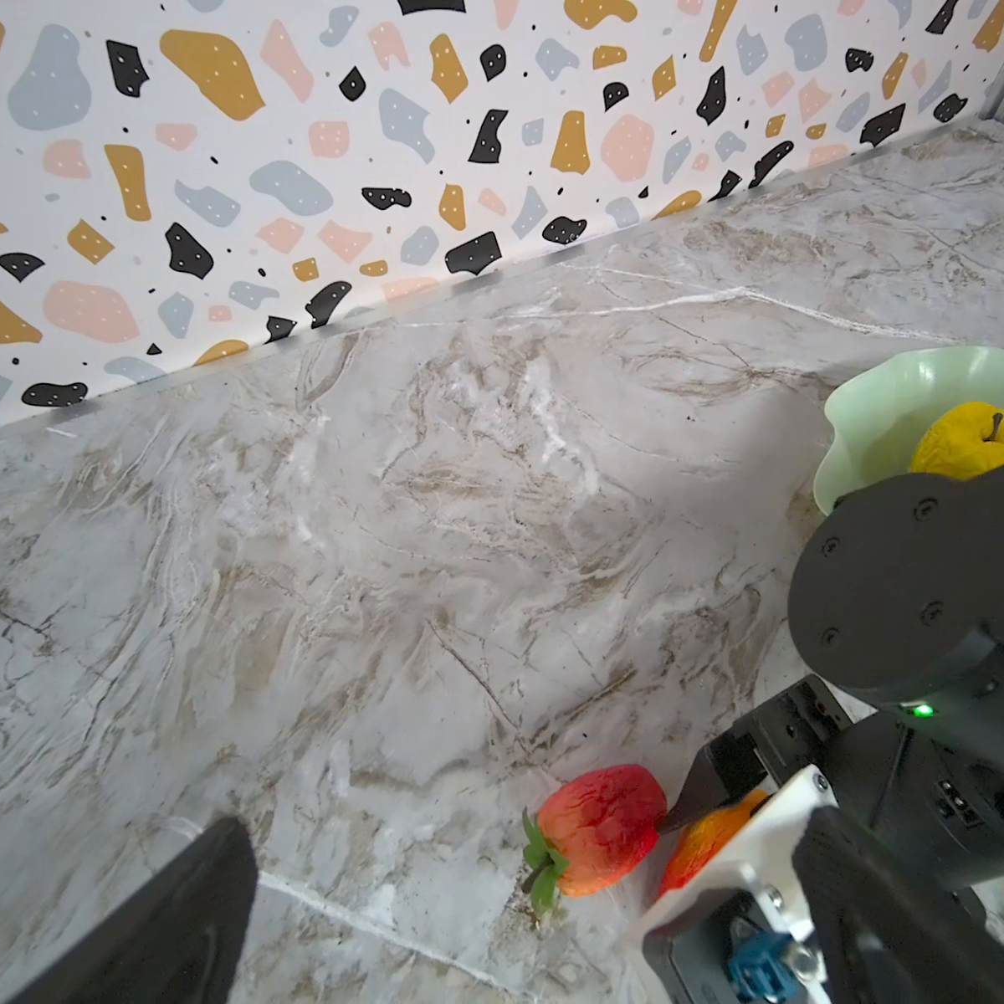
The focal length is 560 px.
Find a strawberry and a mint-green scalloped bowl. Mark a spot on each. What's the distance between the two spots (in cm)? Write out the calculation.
Strawberry: pixel (594, 831), depth ~ 27.1 cm
Mint-green scalloped bowl: pixel (883, 409), depth ~ 38.9 cm
Difference across the image ~ 30.3 cm
Depth difference = 38.9 - 27.1 = 11.8 cm
Distance = sqrt(difference across the image**2 + depth difference**2) = sqrt(30.3**2 + 11.8**2) = 32.5 cm
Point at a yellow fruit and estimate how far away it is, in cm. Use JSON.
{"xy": [979, 437], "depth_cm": 34.9}
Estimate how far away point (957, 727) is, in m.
0.13
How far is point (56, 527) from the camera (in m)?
0.43
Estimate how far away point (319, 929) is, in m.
0.29
